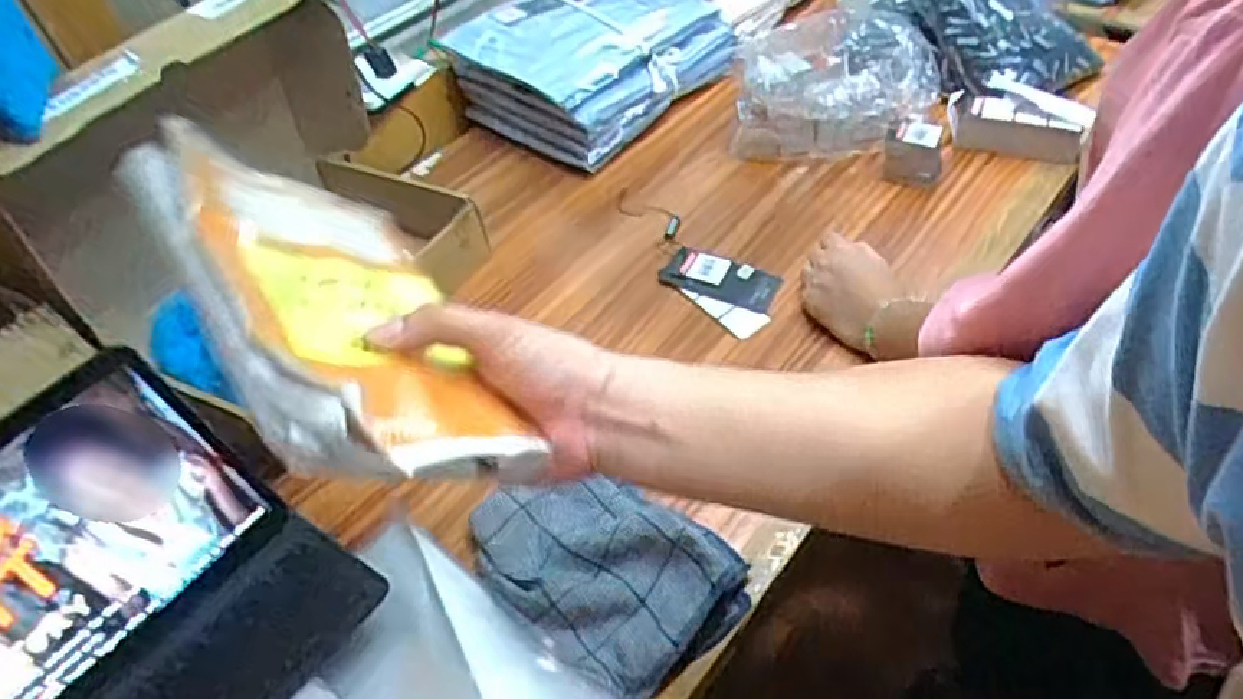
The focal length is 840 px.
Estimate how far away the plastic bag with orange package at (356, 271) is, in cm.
40.1
